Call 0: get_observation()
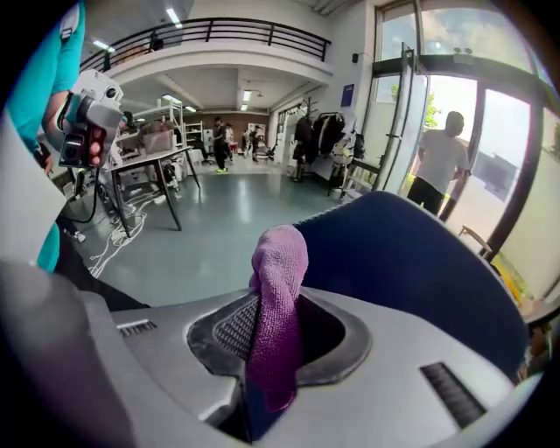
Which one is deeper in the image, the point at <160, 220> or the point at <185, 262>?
The point at <160, 220> lies farther out.
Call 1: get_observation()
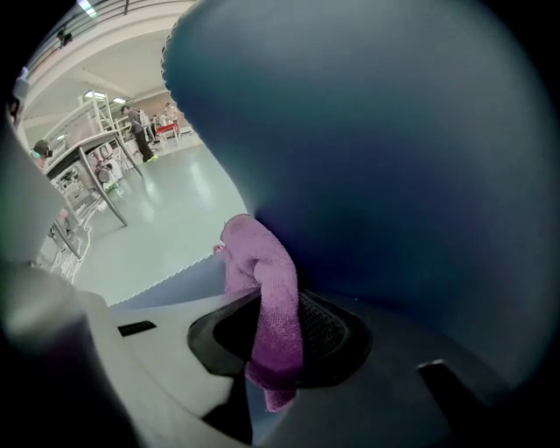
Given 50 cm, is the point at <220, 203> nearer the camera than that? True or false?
false
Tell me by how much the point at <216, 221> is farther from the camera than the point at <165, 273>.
Something like 30.9 cm.
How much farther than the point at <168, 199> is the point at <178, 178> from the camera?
I'd say 29.0 cm.
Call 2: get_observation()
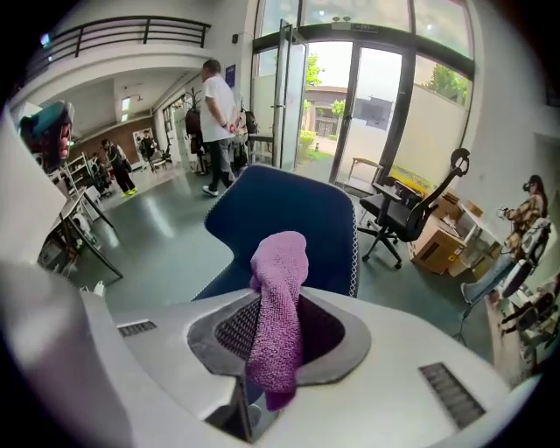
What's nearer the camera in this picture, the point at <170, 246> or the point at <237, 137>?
The point at <170, 246>, by the look of it.
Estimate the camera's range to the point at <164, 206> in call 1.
97.7 cm, roughly.
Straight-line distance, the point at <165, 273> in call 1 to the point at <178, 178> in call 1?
The distance is about 125.8 cm.
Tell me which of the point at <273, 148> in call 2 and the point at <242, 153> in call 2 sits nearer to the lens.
I'd say the point at <273, 148> in call 2.
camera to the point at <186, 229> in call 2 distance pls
Approximately 135.7 cm.
